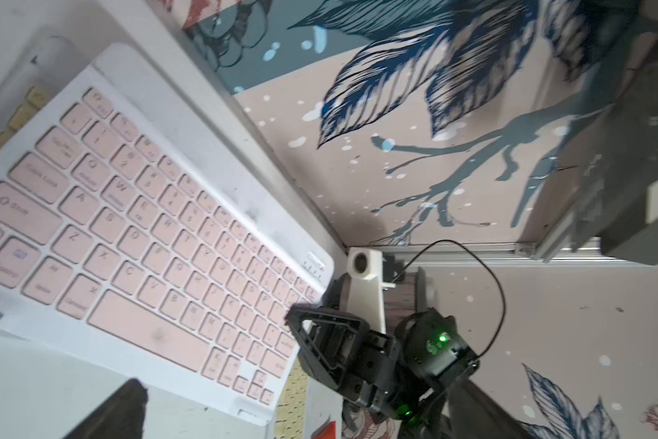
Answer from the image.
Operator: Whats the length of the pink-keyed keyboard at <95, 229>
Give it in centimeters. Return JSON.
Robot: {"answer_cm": 23.5}
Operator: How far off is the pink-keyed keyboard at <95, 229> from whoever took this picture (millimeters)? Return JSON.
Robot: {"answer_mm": 175}
